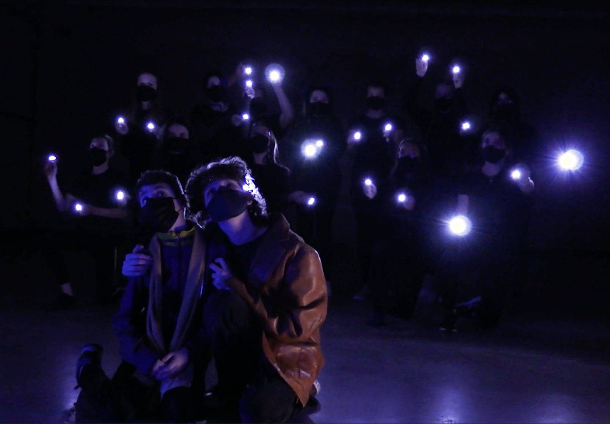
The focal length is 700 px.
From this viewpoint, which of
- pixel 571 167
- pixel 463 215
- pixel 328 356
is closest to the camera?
pixel 328 356

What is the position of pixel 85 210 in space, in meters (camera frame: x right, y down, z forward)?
(-1.87, -0.01, 5.95)

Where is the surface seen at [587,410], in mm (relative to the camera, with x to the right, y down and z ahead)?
(1498, 1051, 3709)

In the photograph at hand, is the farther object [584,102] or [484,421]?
[584,102]

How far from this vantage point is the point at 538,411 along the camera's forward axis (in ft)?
12.1

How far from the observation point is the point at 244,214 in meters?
3.44

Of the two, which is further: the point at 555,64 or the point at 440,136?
the point at 555,64

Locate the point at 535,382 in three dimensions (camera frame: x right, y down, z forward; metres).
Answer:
(1.38, 1.02, 4.20)

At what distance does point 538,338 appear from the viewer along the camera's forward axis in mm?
5328

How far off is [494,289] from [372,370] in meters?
1.66

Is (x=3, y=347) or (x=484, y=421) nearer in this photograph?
(x=484, y=421)

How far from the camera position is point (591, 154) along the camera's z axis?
9.74 m

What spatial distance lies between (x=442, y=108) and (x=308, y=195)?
157 centimetres

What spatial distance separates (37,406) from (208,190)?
1473mm

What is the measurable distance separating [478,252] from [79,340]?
10.3 ft

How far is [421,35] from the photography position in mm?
9781

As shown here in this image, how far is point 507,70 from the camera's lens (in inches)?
384

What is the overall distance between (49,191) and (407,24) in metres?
5.74

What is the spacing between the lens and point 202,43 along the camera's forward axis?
10.0 m

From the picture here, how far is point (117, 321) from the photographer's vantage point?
138 inches

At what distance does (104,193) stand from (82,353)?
2.64 meters

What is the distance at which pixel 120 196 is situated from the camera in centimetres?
605

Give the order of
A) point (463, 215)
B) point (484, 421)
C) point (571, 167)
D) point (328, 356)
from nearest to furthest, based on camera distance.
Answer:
point (484, 421) → point (328, 356) → point (463, 215) → point (571, 167)
